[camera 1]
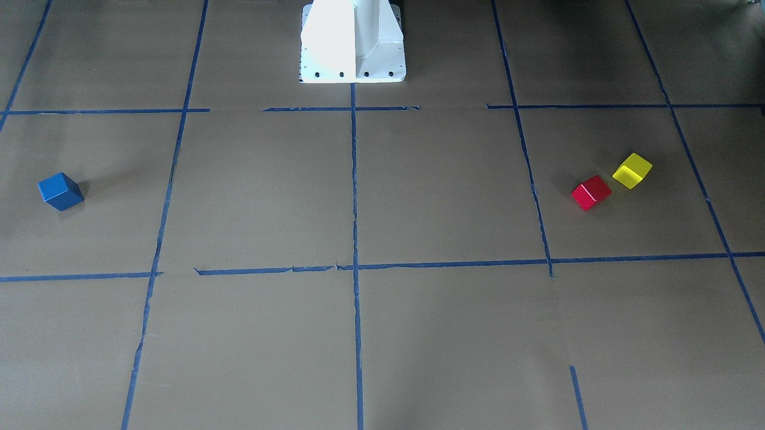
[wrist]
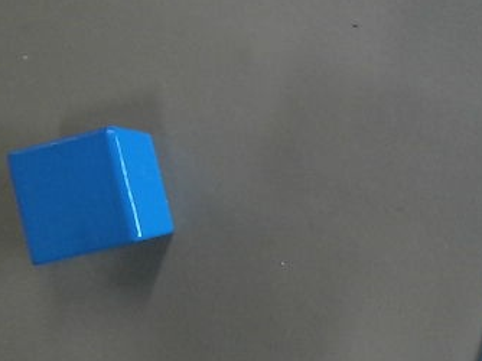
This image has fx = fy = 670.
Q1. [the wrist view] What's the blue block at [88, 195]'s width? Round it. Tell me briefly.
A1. 6cm wide.

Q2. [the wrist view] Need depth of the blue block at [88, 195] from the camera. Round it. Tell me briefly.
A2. Maybe 28cm.

